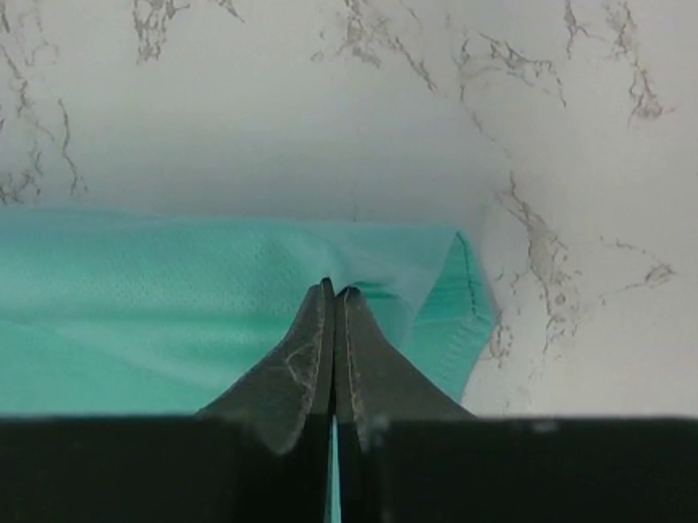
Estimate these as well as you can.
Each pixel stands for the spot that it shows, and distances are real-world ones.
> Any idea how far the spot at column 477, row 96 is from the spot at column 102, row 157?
around 184 millimeters
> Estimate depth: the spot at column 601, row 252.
around 275 millimeters
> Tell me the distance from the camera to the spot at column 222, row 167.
around 300 millimeters
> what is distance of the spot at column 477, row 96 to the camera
around 285 millimeters
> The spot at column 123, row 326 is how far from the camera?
around 185 millimeters
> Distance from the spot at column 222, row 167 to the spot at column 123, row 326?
around 132 millimeters
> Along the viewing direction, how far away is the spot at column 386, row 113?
around 290 millimeters
